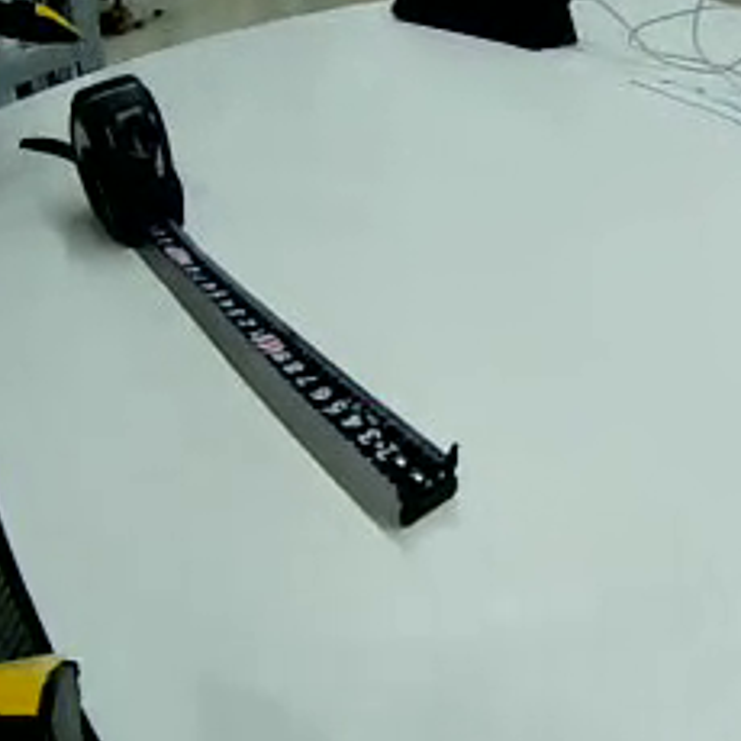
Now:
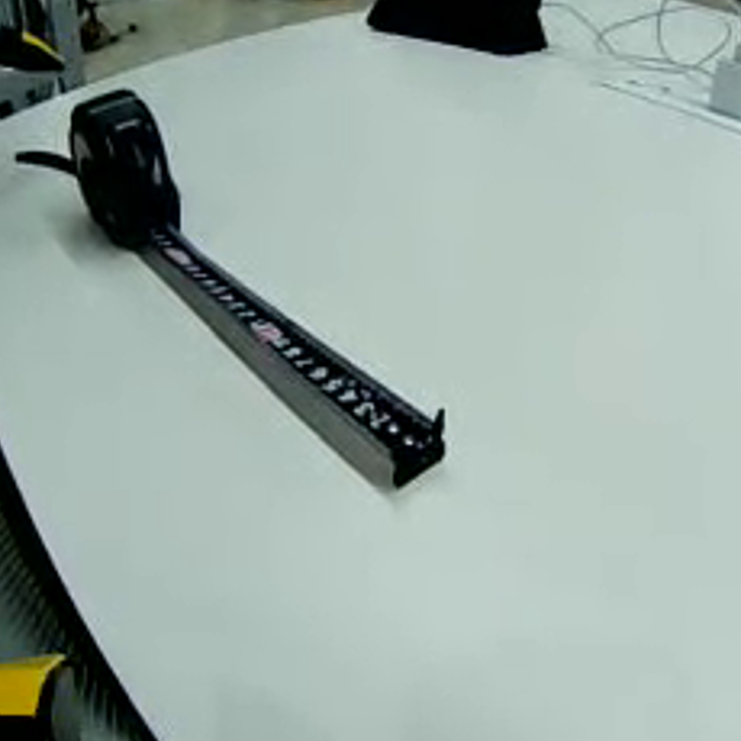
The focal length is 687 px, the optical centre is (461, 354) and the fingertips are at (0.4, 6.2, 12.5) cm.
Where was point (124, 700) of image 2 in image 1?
out of view
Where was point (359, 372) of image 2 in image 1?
[365, 394]
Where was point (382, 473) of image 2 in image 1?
[388, 510]
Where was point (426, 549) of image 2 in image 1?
[431, 590]
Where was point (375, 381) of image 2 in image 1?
[382, 406]
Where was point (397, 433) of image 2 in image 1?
[405, 466]
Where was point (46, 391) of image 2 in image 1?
[33, 399]
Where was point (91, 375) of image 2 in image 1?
[80, 384]
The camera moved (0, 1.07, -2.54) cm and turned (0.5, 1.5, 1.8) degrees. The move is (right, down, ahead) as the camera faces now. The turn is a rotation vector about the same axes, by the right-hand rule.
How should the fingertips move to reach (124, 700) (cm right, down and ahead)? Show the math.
In image 1: out of view, so can't triangulate
Estimated depth ≈ 17.9 cm
Right of the camera ≈ -10.7 cm
Down from the camera ≈ 11.0 cm
Offset = (right, down, depth) − fingertips = (-10.7, 11.0, 17.9) − (0.4, 6.2, 12.5) = (-11.1, 4.8, 5.4) cm
Between the fingers? no
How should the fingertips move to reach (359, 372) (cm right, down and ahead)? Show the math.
In image 1: (365, 394)
Lens distortion: small
Without the rotation = (365, 394) rotated by (-0.5, -1.5, -1.8) degrees = (348, 403)
Parallax in y = 403 − 372 = 31 px
Pixels from centre = 403 − 354 = 49 px
Depth = (focal length × move down − pixels from centre × move ahead) / parallax = (687 × 1.07 − 49 × (-2.54)) / 31 = (735.09 − (-124.46)) / 31 = 859.55 / 31 = 27.7 cm
Right of the camera = (x − centre x) × depth / focal length = (359 − 461) × 27.7 / 687 = -4.1 cm
Down from the camera = (y − centre y) × depth / focal length = (372 − 354) × 27.7 / 687 = 0.7 cm
Offset = (right, down, depth) − fingertips = (-4.1, 0.7, 27.7) − (0.4, 6.2, 12.5) = (-4.5, -5.5, 15.2) cm
Between the fingers? no
